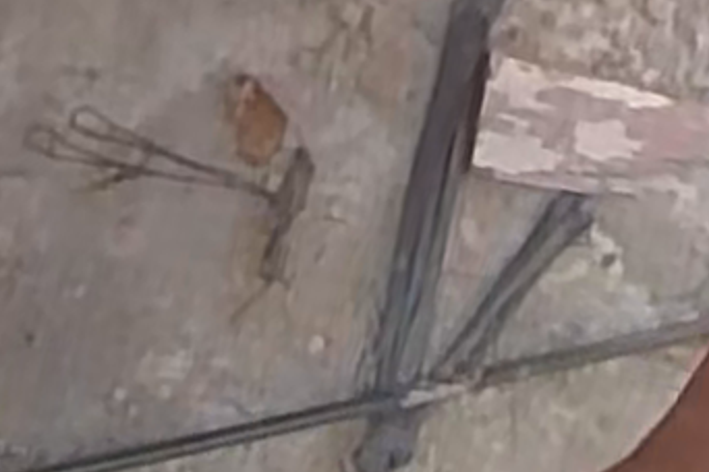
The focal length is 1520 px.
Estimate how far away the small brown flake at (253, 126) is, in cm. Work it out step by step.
Edges: (239, 73), (263, 167)
Physical size ≈ 3.0 cm
Size in pixels = √((263 - 239)² + (167 - 73)²) = 97 px
Depth = focal length · physical size / size in pixels = 1520 · 3.0 / 97 = 47.0 cm
